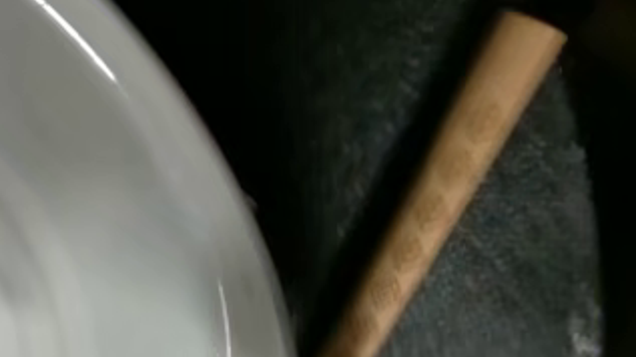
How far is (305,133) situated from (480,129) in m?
0.02

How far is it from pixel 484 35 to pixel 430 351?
0.176 ft

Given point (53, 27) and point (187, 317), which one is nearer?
point (53, 27)

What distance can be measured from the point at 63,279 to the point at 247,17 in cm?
5.4

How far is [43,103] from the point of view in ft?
0.30

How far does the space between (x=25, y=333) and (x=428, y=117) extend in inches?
3.06

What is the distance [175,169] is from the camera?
96 millimetres

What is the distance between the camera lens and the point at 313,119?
9.9 centimetres

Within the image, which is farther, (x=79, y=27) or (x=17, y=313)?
(x=17, y=313)

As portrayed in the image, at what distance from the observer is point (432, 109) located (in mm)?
98

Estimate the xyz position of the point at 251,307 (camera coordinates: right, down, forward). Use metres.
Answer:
(-0.011, 0.021, 0.105)

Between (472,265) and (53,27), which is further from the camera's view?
(472,265)

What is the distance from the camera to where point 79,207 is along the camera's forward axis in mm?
99

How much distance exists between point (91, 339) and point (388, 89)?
6.6 cm

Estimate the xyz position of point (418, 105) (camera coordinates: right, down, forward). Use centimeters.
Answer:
(1.4, -1.1, 9.8)

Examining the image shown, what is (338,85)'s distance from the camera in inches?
3.81

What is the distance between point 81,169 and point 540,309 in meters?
0.08

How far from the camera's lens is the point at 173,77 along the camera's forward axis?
0.314 ft

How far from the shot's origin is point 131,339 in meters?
0.11

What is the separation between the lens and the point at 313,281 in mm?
109

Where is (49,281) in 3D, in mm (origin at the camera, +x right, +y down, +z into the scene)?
(-46, 18, 106)
